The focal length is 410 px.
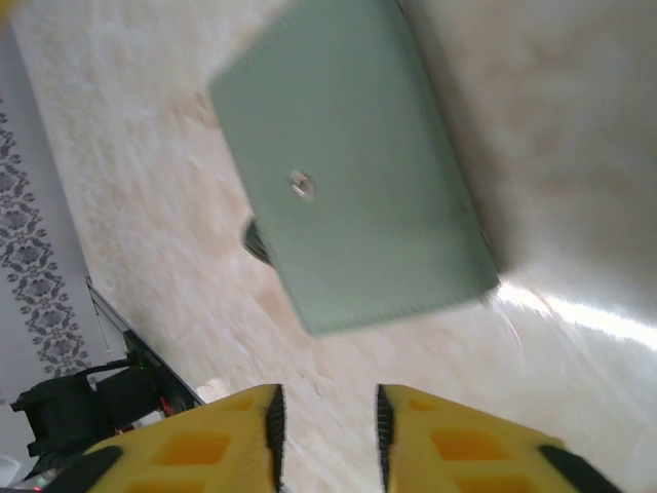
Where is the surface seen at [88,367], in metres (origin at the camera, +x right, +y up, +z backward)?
(-0.449, -0.218, -0.749)

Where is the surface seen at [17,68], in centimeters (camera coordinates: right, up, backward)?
(-45.3, 26.6, -58.3)

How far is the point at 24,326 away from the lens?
26.18 inches

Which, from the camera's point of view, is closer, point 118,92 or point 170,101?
point 170,101

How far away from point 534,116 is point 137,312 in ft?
1.666

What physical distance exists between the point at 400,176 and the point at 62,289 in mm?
749

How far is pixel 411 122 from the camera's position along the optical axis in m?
0.115

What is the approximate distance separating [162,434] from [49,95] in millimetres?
582

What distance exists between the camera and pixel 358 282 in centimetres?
13.6

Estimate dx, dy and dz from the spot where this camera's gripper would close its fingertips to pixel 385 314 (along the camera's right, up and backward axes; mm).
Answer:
(18, 14, -40)

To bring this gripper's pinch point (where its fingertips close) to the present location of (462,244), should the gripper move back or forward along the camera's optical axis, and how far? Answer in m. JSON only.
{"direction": "forward", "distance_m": 0.020}

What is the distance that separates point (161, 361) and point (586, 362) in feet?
1.548

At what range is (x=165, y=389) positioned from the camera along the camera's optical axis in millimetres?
470

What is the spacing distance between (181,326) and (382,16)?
0.340m

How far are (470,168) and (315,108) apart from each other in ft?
0.170

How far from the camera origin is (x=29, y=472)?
0.382m

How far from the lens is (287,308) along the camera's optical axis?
226mm

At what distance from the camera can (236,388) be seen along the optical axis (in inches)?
12.74

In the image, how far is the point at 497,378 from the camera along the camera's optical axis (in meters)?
0.137

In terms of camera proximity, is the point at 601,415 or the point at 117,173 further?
the point at 117,173

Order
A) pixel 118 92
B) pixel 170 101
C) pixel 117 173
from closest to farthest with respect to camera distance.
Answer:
pixel 170 101 → pixel 118 92 → pixel 117 173

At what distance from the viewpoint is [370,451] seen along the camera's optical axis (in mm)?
208

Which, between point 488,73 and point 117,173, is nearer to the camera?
point 488,73

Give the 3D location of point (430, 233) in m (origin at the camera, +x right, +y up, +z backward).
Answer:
(0.030, 0.005, -0.118)

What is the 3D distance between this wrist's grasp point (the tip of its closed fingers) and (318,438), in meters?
0.172

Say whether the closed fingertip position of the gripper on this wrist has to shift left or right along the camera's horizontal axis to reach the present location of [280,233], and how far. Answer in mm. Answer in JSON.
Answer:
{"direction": "left", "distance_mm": 18}

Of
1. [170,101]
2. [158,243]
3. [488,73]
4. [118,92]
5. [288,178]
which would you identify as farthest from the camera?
[158,243]
